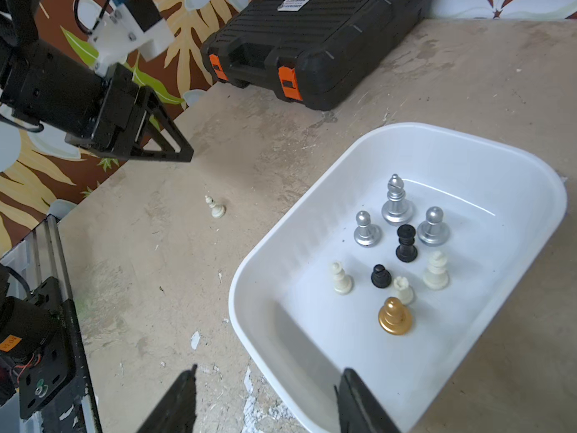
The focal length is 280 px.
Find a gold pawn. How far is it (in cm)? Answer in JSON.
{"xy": [396, 320], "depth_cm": 22.8}
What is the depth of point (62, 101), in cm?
22.4
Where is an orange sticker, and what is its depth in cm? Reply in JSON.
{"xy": [13, 339], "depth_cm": 35.0}
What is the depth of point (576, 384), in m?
0.183
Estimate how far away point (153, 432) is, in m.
0.068
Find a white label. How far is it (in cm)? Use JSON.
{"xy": [296, 2], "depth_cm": 52.0}
